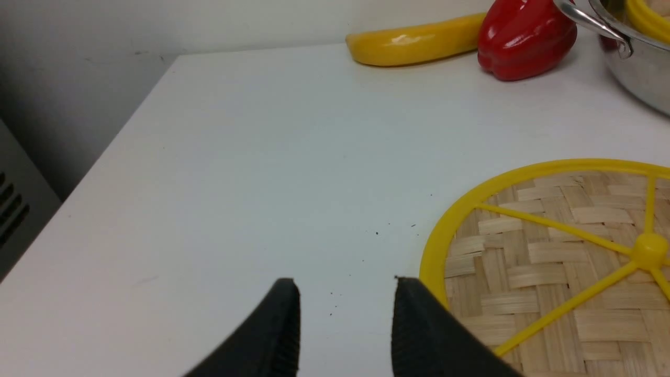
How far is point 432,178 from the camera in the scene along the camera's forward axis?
362 millimetres

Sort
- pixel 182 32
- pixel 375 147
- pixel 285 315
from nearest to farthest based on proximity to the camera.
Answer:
pixel 285 315, pixel 375 147, pixel 182 32

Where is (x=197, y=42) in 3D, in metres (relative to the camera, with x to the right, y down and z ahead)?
(-0.172, -0.188, 0.584)

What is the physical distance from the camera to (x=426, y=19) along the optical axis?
53.9 cm

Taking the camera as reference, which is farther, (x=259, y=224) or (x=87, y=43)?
(x=87, y=43)

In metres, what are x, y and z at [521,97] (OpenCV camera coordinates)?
(0.167, -0.088, 0.430)

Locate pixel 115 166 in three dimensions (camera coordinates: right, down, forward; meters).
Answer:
(-0.199, -0.025, 0.427)

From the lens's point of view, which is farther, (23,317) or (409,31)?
(409,31)

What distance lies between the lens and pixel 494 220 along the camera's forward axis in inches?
11.68

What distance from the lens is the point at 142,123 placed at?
18.92 inches

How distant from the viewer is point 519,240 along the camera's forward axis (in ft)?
0.91

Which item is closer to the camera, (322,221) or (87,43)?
(322,221)

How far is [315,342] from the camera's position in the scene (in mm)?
270

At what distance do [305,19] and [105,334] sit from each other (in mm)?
404

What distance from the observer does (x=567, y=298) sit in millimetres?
241

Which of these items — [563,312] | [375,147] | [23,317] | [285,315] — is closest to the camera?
[285,315]

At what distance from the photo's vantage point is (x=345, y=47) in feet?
1.82

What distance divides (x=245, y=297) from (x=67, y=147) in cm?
57.5

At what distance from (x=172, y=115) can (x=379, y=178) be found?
0.790ft

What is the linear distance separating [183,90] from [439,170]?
0.31m

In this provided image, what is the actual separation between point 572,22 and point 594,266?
10.56 inches

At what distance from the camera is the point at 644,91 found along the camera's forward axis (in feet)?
1.23

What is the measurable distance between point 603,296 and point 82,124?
69.6 centimetres
